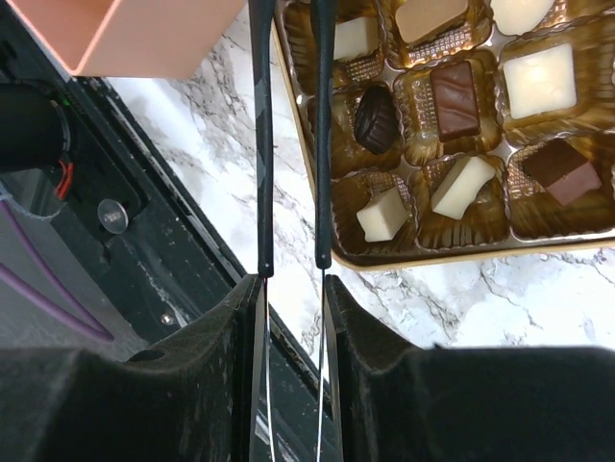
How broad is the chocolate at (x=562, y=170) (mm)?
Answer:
Approx. 22 millimetres.
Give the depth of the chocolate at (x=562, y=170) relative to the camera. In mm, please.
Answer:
Approx. 169 millimetres.
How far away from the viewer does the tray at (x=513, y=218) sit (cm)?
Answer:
Approx. 18.4 centimetres.
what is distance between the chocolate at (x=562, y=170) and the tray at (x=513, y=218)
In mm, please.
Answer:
Approx. 30 millimetres.
